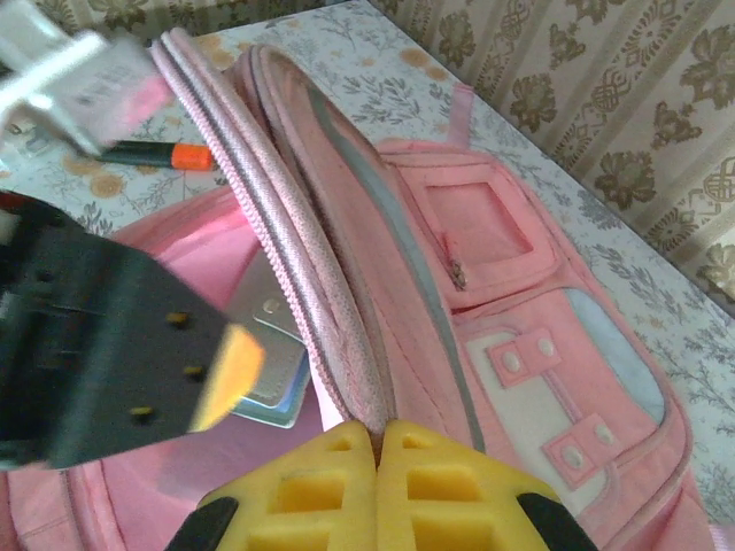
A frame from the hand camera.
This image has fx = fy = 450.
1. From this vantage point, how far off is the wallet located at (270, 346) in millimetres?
244 mm
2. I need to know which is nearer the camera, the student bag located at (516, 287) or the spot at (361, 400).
the spot at (361, 400)
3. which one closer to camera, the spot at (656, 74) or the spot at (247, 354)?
the spot at (247, 354)
